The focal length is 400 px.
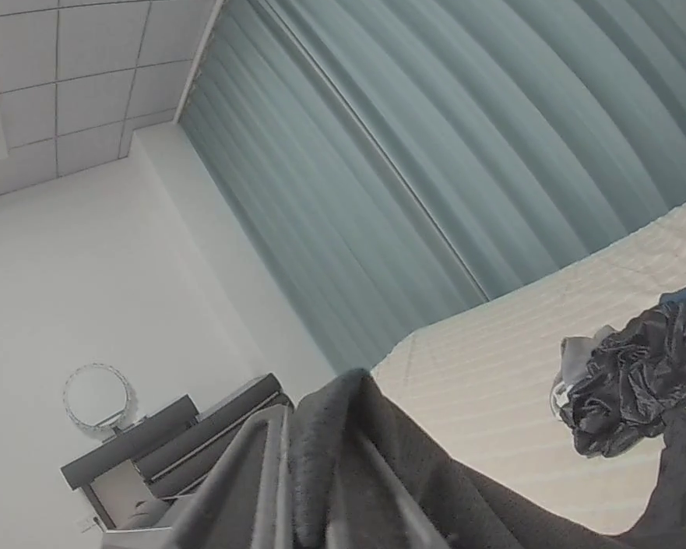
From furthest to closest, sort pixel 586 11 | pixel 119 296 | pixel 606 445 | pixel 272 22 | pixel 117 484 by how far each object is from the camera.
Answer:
pixel 119 296, pixel 117 484, pixel 272 22, pixel 586 11, pixel 606 445

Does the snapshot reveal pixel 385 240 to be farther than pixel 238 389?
No

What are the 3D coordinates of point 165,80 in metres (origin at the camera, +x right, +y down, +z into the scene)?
(-1.424, -1.543, 2.804)

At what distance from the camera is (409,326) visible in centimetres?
260.1

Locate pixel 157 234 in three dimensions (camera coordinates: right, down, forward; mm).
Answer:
(-1650, -322, 3358)

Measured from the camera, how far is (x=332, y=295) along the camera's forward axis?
2983 mm

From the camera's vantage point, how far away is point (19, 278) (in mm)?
2589

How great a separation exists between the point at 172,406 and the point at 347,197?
6.108 feet

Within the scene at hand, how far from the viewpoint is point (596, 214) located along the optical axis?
1.59 metres

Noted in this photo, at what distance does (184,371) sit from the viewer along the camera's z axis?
308.9cm

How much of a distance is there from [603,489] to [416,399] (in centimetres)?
81.0

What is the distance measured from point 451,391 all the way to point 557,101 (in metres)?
1.21

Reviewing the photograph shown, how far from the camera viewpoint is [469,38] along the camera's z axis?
157.2cm

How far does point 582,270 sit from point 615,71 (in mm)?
774

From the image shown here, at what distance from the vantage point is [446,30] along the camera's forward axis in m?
1.61

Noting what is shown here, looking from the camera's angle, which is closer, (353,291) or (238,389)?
(353,291)

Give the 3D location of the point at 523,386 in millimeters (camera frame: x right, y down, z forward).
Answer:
(432, 274, 940)

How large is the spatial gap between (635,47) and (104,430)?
147.23 inches

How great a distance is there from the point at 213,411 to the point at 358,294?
1356 millimetres

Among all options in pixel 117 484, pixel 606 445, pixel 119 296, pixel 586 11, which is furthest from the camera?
pixel 119 296

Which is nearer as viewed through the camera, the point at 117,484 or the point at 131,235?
the point at 117,484

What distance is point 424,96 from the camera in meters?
1.84

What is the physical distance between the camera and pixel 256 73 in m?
2.48
